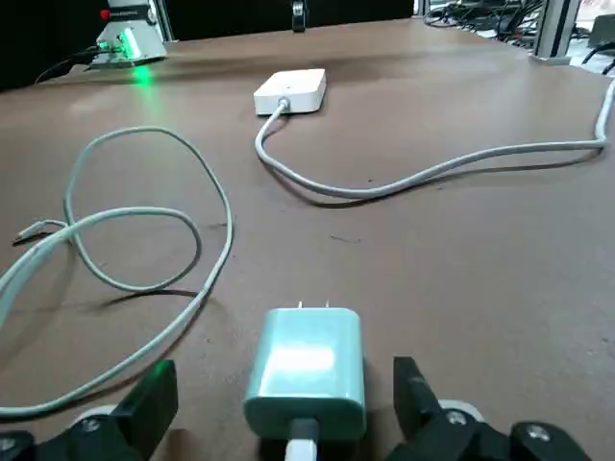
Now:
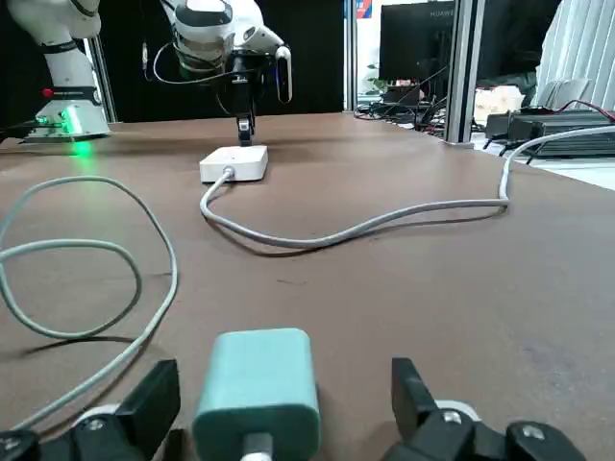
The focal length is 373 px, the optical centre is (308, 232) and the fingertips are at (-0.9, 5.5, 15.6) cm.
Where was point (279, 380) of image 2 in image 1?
[325, 368]
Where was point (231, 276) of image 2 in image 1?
[285, 229]
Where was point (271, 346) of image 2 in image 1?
[319, 328]
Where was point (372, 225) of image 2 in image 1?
[438, 172]
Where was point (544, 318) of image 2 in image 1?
out of view
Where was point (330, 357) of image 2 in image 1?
[380, 329]
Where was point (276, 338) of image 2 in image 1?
[324, 320]
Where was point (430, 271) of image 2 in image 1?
[499, 232]
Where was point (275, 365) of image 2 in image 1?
[321, 351]
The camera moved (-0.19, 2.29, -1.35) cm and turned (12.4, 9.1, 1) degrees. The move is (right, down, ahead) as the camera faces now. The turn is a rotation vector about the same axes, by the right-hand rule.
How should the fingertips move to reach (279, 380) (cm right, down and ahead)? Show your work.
Match in image 1: (325, 368)
Lens distortion: small
Corrected for the turn = (325, 368) rotated by (-12.4, -9.1, -1) degrees = (267, 470)
Shift in y = 470 − 380 = 90 px
Pixels from centre = 470 − 232 = 238 px
Depth = (focal length × move down − pixels from centre × move ahead) ÷ shift = (373 × 2.29 − 238 × (-1.35)) ÷ 90 = (854.17 − (-321.3)) ÷ 90 = 1175.47 ÷ 90 = 13.1 cm
Right of the camera = (x − centre x) × depth ÷ focal length = (279 − 308) × 13.1 ÷ 373 = -1.0 cm
Down from the camera = (y − centre y) × depth ÷ focal length = (380 − 232) × 13.1 ÷ 373 = 5.2 cm
Offset = (right, down, depth) − fingertips = (-1.0, 5.2, 13.1) − (-0.9, 5.5, 15.6) = (-0.1, -0.3, -2.5) cm
Would the fingertips close on that exact spot? yes
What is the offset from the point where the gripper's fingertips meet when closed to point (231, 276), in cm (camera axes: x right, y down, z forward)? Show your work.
Match in image 1: (285, 229)
Lens distortion: small
Corrected for the turn = (285, 229) rotated by (-12.4, -9.1, -1) degrees = (224, 313)
Shift in y = 313 − 276 = 37 px
Pixels from centre = 313 − 232 = 81 px
Depth = (focal length × move down − pixels from centre × move ahead) ÷ shift = (373 × 2.29 − 81 × (-1.35)) ÷ 37 = (854.17 − (-109.35)) ÷ 37 = 963.52 ÷ 37 = 26.0 cm
Right of the camera = (x − centre x) × depth ÷ focal length = (231 − 308) × 26.0 ÷ 373 = -5.4 cm
Down from the camera = (y − centre y) × depth ÷ focal length = (276 − 232) × 26.0 ÷ 373 = 3.1 cm
Offset = (right, down, depth) − fingertips = (-5.4, 3.1, 26.0) − (-0.9, 5.5, 15.6) = (-4.5, -2.4, 10.4) cm
Would the fingertips close on that exact spot? no
